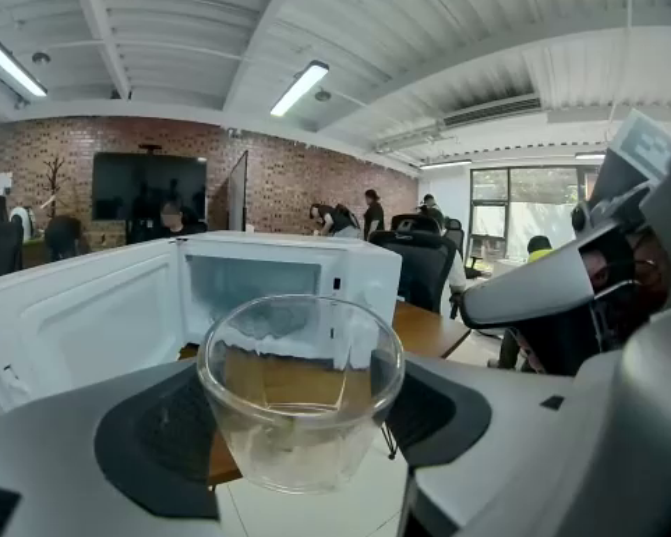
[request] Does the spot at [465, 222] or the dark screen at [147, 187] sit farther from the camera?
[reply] the spot at [465, 222]
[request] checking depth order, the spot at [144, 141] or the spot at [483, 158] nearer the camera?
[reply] the spot at [144, 141]
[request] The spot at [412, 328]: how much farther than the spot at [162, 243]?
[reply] 37 cm
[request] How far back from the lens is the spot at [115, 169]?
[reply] 128 cm
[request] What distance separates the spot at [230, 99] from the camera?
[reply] 223 cm
